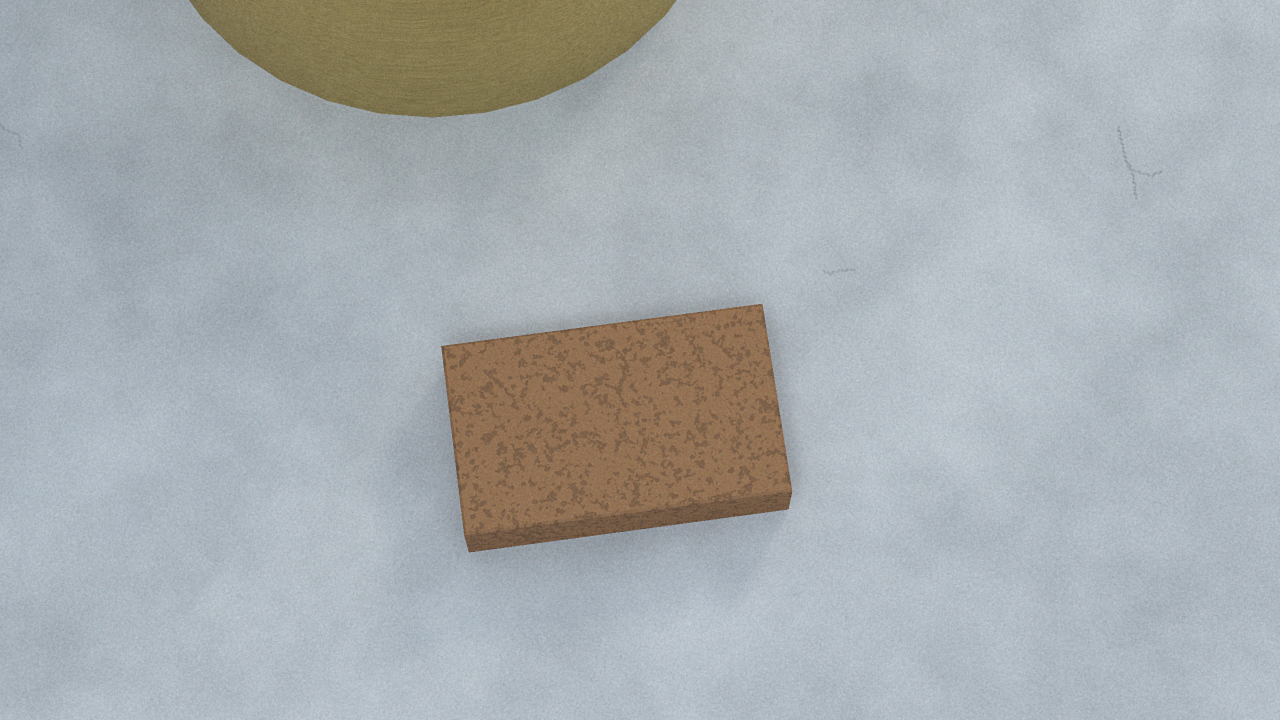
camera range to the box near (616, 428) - 0.81 metres
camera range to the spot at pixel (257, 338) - 0.84 metres
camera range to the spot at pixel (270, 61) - 0.85 metres
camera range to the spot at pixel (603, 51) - 0.85 metres
